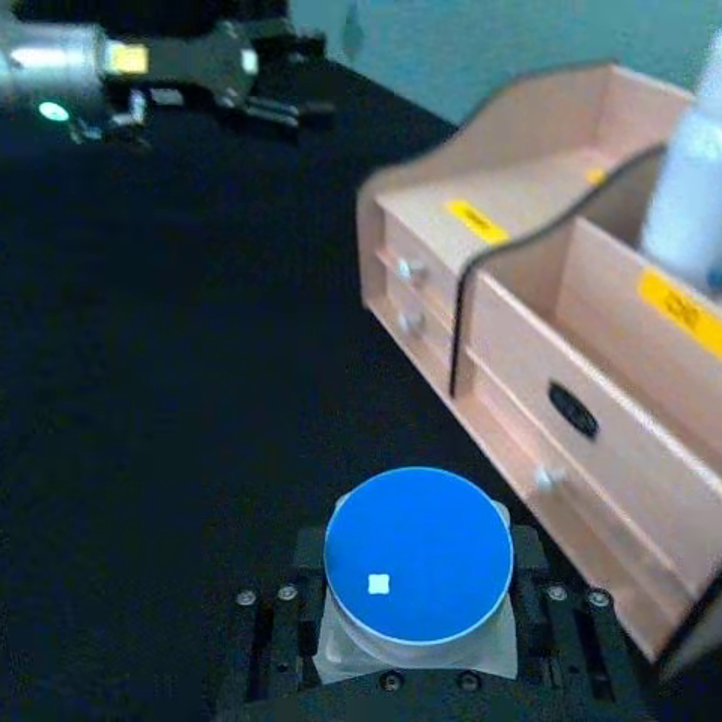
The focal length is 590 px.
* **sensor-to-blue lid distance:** 0.14 metres
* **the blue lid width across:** 0.04 metres
